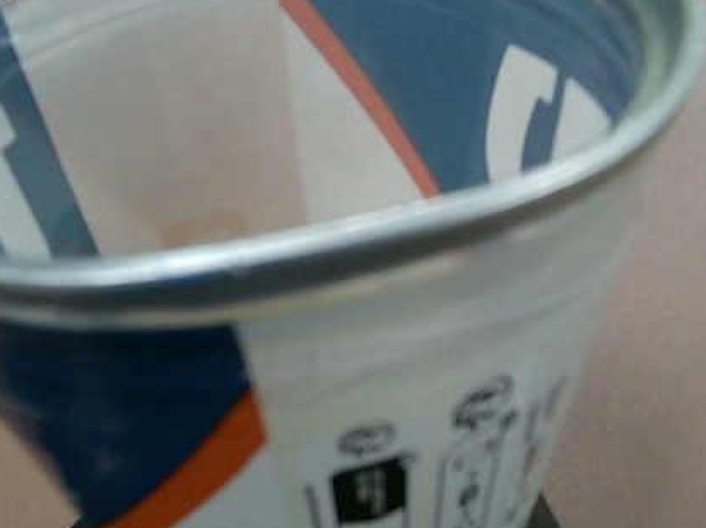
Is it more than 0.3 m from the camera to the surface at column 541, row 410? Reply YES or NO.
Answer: NO.
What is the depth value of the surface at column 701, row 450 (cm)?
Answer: 25.2 cm.
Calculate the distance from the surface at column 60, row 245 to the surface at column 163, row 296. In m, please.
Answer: 0.089 m.
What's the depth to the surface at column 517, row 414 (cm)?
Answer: 8.8 cm.
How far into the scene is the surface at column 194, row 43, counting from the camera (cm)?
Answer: 14.9 cm.
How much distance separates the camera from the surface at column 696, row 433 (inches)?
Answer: 10.1 in.
